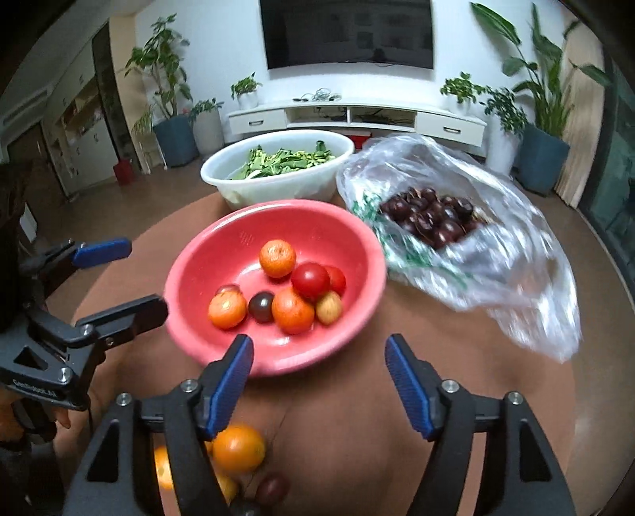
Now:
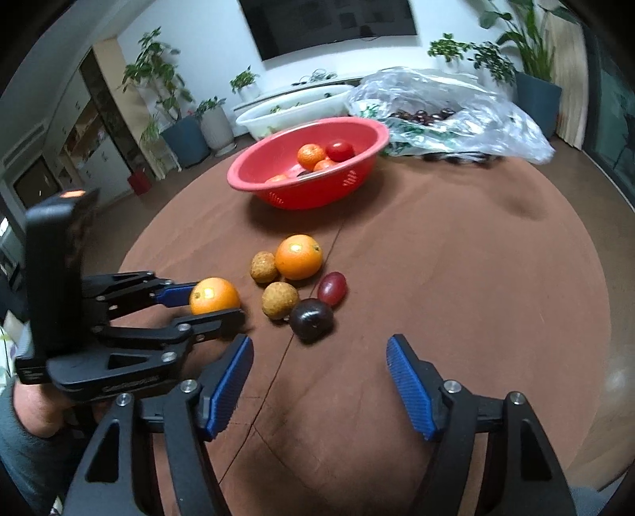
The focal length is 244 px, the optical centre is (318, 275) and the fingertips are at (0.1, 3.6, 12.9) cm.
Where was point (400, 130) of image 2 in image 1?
[401, 252]
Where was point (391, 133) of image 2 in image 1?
[388, 254]
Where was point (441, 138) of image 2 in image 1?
[452, 281]
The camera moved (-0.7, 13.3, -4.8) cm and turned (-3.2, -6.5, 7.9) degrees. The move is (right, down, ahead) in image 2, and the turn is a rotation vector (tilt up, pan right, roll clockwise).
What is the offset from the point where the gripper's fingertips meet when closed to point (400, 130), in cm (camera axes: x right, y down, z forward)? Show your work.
Same point in image 1: (401, 252)
Lens distortion: too large to triangulate
Depth ≈ 24.7 cm
Right of the camera ≈ 10.0 cm
Down from the camera ≈ -17.8 cm
Offset = (right, down, depth) - fingertips = (10.0, -17.8, 24.7) - (0.1, 3.6, 12.9) = (9.9, -21.4, 11.8) cm
Would the fingertips close on that exact spot? no
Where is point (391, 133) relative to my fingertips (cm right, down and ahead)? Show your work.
Same point in image 1: (388, 254)
Lens distortion: too large to triangulate
Depth ≈ 26.0 cm
Right of the camera ≈ 9.2 cm
Down from the camera ≈ -18.0 cm
Offset = (right, down, depth) - fingertips = (9.2, -18.0, 26.0) - (0.1, 3.6, 12.9) = (9.1, -21.6, 13.1) cm
Would the fingertips close on that exact spot? no
